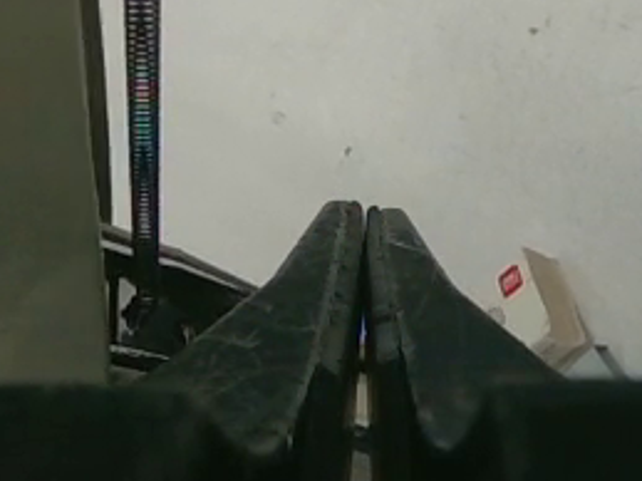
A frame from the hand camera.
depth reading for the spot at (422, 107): 36.1 cm
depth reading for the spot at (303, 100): 41.9 cm
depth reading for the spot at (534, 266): 29.6 cm
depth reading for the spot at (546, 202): 31.1 cm
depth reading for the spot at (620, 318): 28.6 cm
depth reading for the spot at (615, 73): 29.6 cm
